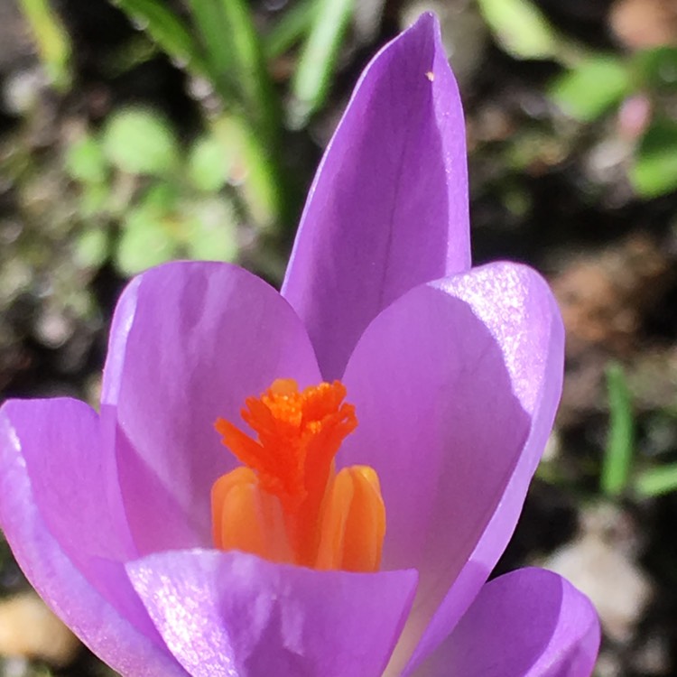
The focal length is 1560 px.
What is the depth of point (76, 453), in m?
0.114
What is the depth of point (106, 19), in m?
0.224
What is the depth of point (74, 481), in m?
0.113
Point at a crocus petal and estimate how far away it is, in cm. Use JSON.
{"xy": [383, 199], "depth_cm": 12.7}
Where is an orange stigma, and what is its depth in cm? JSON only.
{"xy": [298, 484], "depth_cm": 12.0}
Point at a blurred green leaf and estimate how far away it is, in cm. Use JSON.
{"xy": [617, 433], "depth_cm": 16.6}
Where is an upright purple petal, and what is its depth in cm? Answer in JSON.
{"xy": [452, 422], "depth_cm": 12.2}
